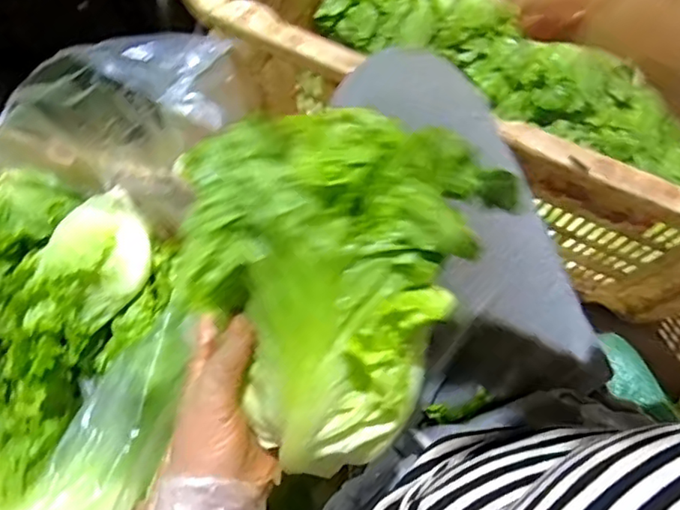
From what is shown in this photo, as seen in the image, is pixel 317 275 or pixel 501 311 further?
pixel 501 311

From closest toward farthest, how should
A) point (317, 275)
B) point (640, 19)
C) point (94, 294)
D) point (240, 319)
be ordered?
point (317, 275) → point (240, 319) → point (94, 294) → point (640, 19)

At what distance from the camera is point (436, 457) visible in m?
0.382

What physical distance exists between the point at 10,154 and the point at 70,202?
80 mm

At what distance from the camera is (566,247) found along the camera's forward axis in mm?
661

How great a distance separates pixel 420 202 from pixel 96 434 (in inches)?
13.41

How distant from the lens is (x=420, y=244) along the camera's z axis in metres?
0.270

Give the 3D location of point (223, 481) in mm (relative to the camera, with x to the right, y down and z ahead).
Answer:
(-61, 119, 302)

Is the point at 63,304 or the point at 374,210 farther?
the point at 63,304

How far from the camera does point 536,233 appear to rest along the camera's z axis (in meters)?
0.438

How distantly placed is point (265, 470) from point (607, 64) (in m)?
0.776

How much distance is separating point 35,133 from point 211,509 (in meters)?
0.446

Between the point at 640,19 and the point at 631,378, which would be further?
the point at 640,19

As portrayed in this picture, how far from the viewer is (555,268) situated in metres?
0.452

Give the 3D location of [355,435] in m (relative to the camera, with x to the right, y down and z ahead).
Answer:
(0.008, 0.091, 0.293)

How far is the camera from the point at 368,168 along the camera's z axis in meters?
0.284

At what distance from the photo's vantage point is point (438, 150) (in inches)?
11.61

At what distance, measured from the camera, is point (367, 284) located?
0.271 metres

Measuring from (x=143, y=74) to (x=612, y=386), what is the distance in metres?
0.492

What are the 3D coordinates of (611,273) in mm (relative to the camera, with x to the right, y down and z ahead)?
(299, 20, 663)

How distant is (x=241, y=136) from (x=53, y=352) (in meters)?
0.357

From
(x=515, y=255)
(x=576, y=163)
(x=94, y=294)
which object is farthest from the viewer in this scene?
(x=94, y=294)

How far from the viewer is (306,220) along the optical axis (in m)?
0.259
